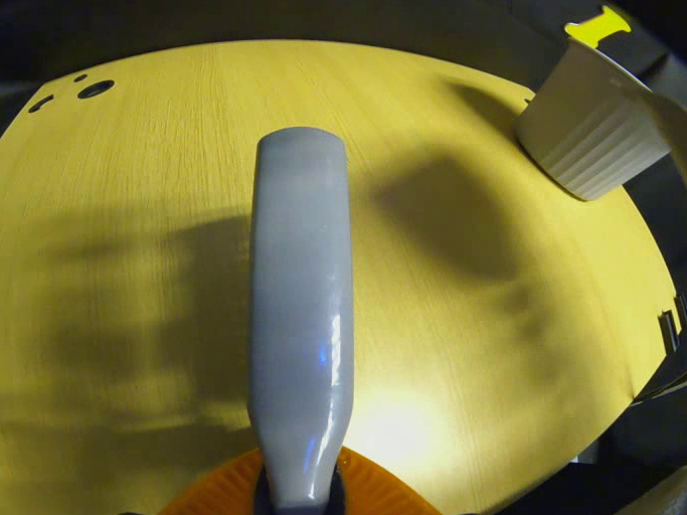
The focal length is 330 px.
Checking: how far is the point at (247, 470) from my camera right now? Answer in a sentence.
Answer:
Seen from the camera, the point at (247, 470) lies at a depth of 88 mm.
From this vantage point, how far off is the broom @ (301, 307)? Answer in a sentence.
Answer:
The depth of the broom @ (301, 307) is 91 mm.
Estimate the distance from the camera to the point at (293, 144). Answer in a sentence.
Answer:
The depth at the point at (293, 144) is 112 mm.
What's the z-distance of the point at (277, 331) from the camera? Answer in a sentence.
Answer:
The range from the camera to the point at (277, 331) is 87 mm.
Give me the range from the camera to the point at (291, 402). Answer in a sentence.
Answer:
The distance between the lens and the point at (291, 402) is 81 mm.
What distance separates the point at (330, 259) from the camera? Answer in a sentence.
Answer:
The depth of the point at (330, 259) is 98 mm.
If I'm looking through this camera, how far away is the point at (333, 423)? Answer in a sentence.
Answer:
Along the camera's viewing axis, the point at (333, 423) is 81 mm out.
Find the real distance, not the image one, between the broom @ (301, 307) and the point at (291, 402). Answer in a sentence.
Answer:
Between the broom @ (301, 307) and the point at (291, 402), the distance is 32 mm.
